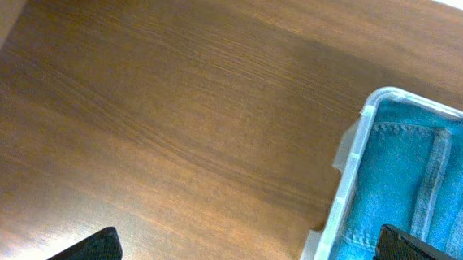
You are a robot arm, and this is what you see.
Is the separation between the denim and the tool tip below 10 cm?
No.

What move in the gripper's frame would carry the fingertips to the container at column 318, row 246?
Right by 7.1 cm, down by 14.5 cm, forward by 13.3 cm.

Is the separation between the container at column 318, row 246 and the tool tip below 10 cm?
No.

